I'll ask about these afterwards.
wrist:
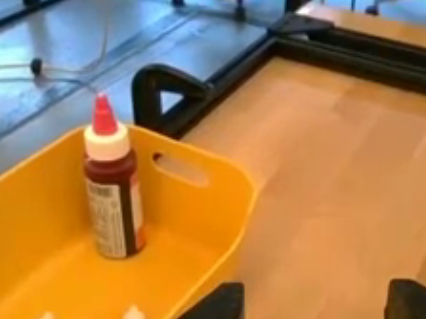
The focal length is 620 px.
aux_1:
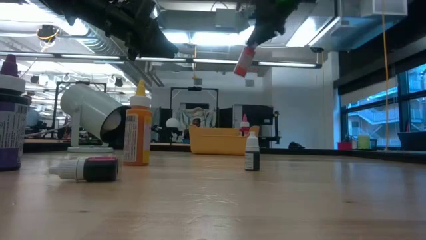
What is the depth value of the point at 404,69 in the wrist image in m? 0.649
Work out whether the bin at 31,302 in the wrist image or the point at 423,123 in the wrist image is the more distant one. point at 423,123 in the wrist image
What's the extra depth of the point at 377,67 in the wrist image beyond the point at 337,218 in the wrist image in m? 0.179
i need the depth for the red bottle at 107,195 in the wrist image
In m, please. 0.412
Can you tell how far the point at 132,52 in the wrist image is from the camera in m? 2.729
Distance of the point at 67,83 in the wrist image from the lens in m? 2.502
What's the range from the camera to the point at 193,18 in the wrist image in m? 3.028
